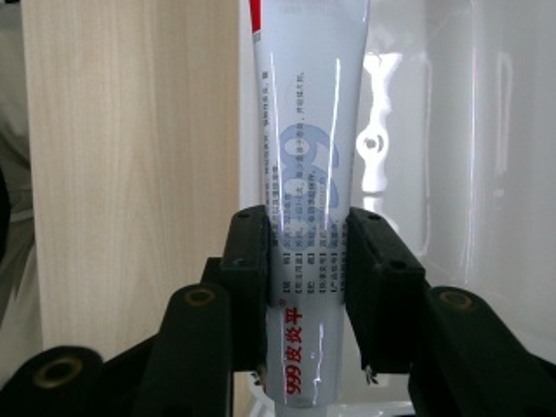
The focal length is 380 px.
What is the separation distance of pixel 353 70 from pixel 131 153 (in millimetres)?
199

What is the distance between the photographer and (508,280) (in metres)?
0.288

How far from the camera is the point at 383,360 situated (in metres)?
0.079

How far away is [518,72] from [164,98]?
10.06 inches

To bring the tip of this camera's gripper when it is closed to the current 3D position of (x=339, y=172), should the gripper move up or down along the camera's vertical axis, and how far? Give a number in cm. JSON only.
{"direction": "up", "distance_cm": 1.7}

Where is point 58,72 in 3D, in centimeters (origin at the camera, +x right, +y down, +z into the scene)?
(-14.5, -9.0, 24.3)

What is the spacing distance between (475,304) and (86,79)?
0.262 m

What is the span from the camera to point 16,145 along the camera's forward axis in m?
0.328

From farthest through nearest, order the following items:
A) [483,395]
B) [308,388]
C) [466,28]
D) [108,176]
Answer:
[466,28]
[108,176]
[308,388]
[483,395]

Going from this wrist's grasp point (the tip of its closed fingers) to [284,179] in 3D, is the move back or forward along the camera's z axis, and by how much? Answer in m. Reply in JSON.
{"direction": "back", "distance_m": 0.020}

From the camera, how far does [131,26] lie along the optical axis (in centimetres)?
24.7

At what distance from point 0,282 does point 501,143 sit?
16.83 inches

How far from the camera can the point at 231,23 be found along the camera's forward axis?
25.5 cm

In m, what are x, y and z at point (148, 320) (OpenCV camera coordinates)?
(-0.090, 0.078, 0.259)

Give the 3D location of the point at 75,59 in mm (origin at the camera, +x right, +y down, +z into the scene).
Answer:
(-134, -98, 244)

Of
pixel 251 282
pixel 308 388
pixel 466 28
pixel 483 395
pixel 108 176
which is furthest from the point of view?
pixel 466 28

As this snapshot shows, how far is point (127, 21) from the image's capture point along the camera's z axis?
0.247 metres

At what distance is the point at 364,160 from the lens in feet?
0.886

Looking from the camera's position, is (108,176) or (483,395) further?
(108,176)

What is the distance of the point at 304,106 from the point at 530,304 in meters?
0.292

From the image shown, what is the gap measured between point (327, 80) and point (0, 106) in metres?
0.339

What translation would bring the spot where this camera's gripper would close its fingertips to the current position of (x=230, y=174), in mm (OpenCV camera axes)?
(-39, -32, 148)

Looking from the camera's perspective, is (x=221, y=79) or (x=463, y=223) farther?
(x=463, y=223)

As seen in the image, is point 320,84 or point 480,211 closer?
point 320,84

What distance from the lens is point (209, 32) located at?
253 millimetres

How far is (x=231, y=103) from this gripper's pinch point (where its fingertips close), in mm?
170

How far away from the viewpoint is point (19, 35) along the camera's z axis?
0.306 m
